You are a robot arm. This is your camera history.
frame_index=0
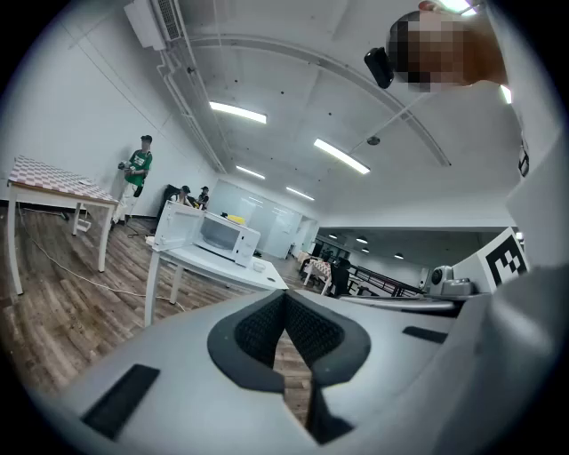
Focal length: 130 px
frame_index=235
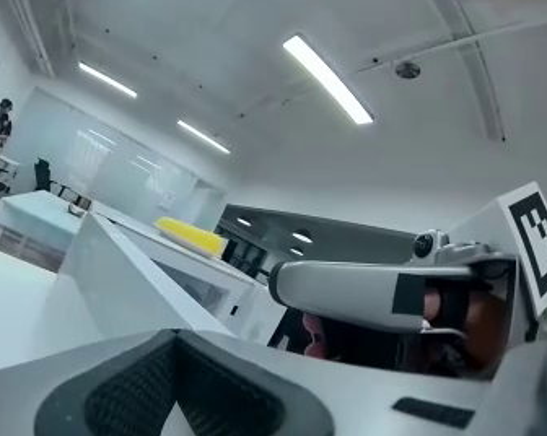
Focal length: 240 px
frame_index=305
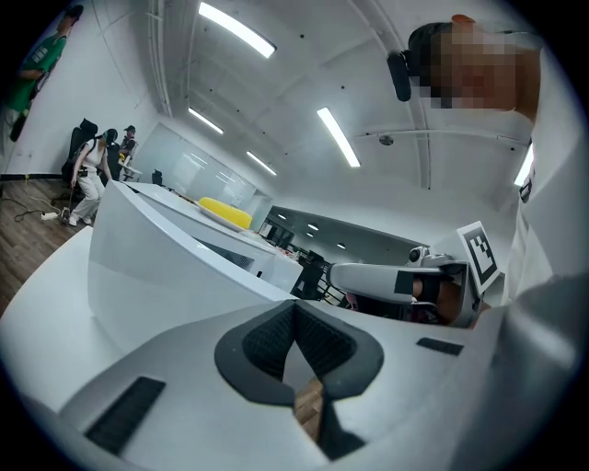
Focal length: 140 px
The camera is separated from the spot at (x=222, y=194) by 4.68 m.
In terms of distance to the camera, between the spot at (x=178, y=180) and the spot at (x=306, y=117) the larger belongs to the spot at (x=178, y=180).
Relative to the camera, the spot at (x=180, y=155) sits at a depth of 3.52 m.
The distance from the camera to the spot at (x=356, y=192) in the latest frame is 3.45 m.
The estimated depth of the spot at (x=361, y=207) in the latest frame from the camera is 3.24 m.
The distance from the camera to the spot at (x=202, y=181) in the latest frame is 4.19 m.
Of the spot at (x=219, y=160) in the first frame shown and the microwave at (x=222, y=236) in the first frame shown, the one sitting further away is the spot at (x=219, y=160) in the first frame shown.
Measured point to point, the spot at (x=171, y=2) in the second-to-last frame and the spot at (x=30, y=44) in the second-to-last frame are 2.71 m apart.
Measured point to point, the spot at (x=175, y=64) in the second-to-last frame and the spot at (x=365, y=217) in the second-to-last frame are 4.09 m apart.
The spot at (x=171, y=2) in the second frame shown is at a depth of 2.49 m.
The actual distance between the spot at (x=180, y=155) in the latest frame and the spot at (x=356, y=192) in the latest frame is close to 5.65 m.
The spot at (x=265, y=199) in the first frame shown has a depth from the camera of 5.72 m.
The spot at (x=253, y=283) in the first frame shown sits 0.72 m from the camera.
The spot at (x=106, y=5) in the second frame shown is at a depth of 2.52 m.
